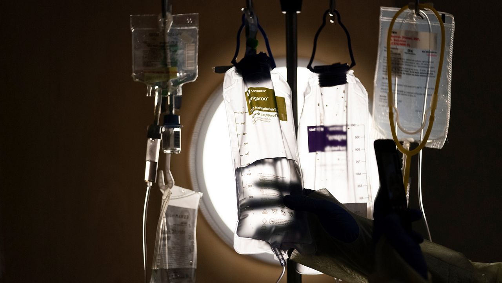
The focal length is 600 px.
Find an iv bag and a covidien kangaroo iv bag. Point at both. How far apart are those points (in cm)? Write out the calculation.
Iv bag: at (338, 145), depth ≈ 102.2 cm
Covidien kangaroo iv bag: at (263, 158), depth ≈ 92.0 cm
Gap in the image plane ≈ 13.1 cm
Depth gap = 102.2 − 92.0 = 10.2 cm
Straight-line distance = √(gap in the image plane² + depth gap²) = √(13.1² + 10.2²) = 16.6 cm
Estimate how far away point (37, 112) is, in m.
1.124
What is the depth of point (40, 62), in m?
1.124
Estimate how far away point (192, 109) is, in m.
1.176
